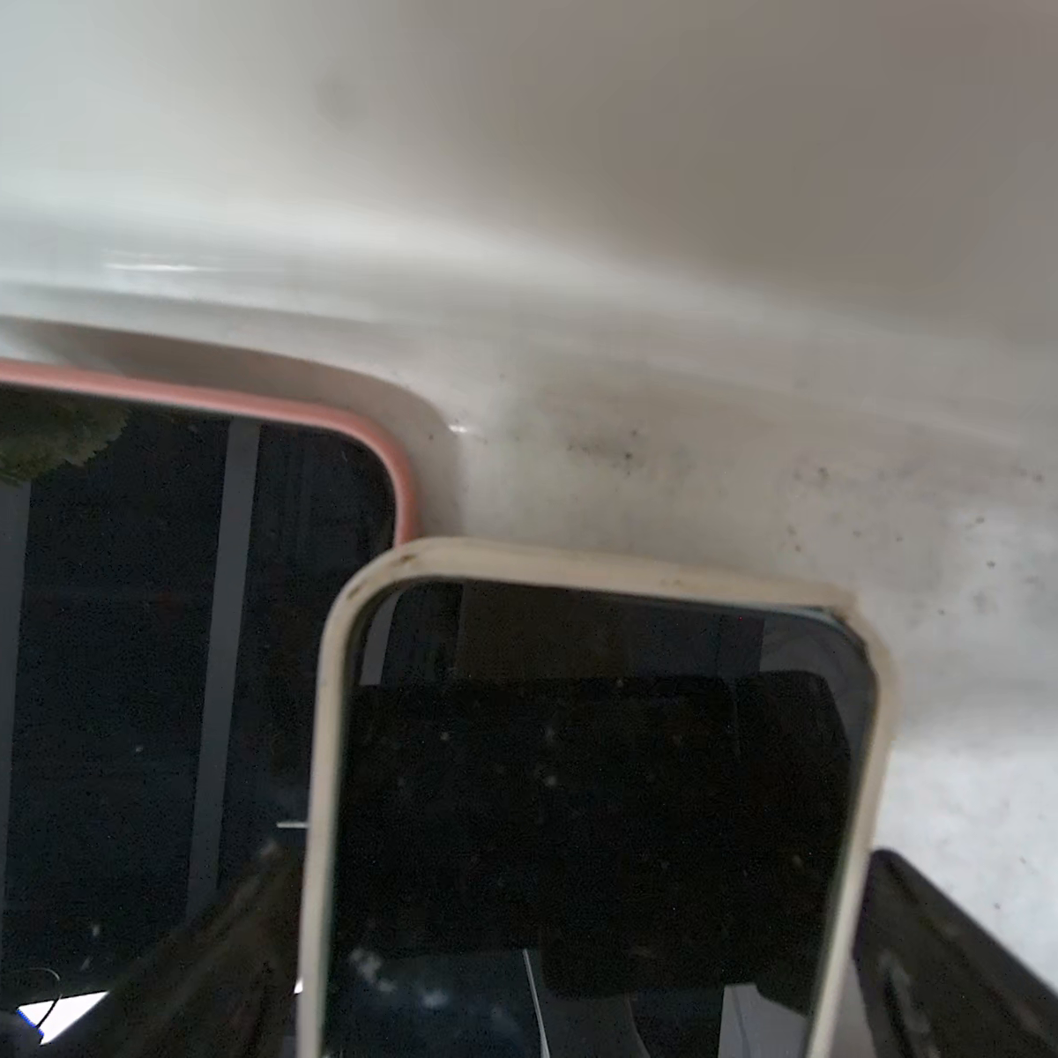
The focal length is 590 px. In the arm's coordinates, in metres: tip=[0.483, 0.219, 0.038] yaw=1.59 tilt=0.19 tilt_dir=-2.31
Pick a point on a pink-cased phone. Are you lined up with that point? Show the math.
Pink-cased phone: pixel (33, 376)
Where the gripper would land: (579, 872)
Gap right in the picture ≈ -0.078 m
Gap up in the picture ≈ 0.071 m
Picture right, in the arm's axes = (cos(yaw), sin(yaw)) = (cos(1.59), sin(1.59)) = (-0.019, 1.000)
Picture up, in the arm's axes = (-sin(yaw), cos(yaw)) = (-1.000, -0.019)
Move = gap right * picture right + gap up * picture up = -0.078 * (-0.019, 1.000) + 0.071 * (-1.000, -0.019) = (-0.070, -0.079) m
Target = tip + move = (0.483, 0.219) + (-0.070, -0.079) = (0.413, 0.140) m
Distance to move = sqrt((-0.070)^2 + (-0.079)^2) = 0.106 m
Lined up (within 0.02 m)? 0.106 >= 0.02, so no
